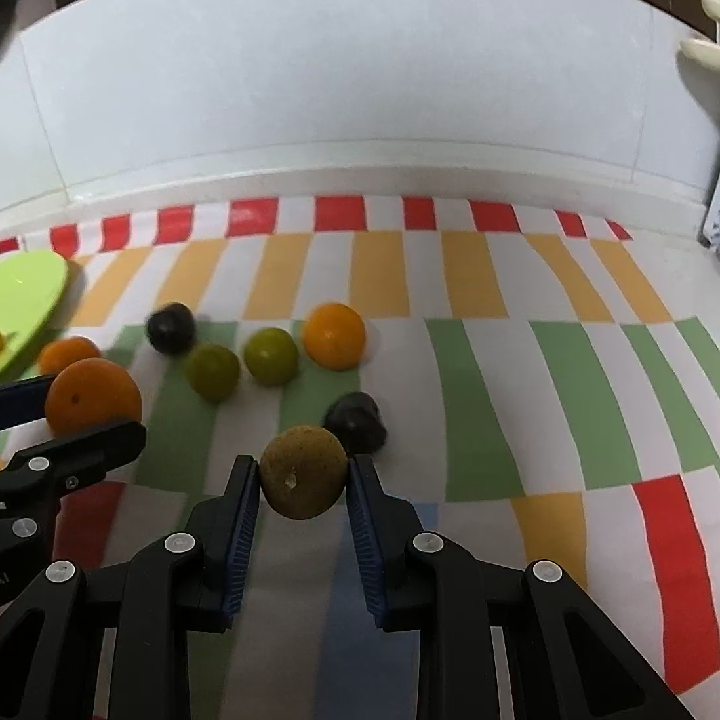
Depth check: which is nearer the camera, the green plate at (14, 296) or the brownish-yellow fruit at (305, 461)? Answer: the brownish-yellow fruit
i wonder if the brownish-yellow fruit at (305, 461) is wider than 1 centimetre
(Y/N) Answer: Y
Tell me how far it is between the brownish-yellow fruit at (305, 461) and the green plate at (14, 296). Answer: ~346 millimetres
